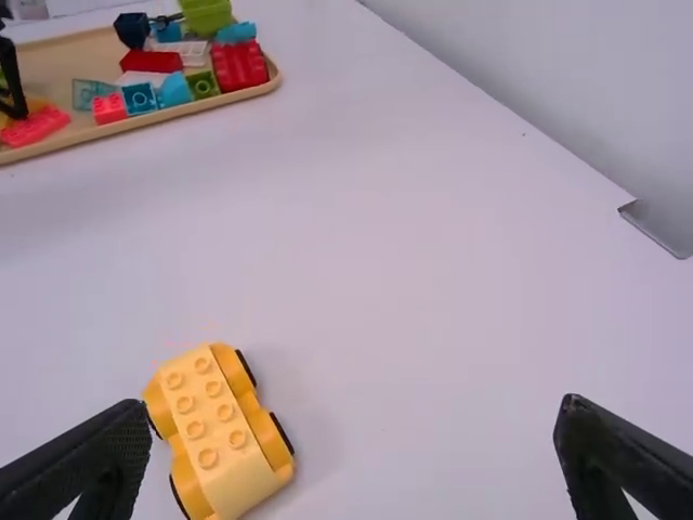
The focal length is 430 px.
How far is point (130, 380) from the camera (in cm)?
27.4
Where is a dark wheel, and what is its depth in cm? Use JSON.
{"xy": [285, 443], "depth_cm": 22.2}
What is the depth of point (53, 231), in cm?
36.1
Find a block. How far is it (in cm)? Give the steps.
Location: (109, 108)
Edge pixels: (92, 113), (124, 104)
Size in the image = sqrt((124 - 92)^2 + (113 - 104)^2) = 33 px
Real size ≈ 3.3 cm
Distance = focal length * real size / size in the image = 430 * 3.3 / 33 = 43.0 cm
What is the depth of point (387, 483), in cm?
23.4
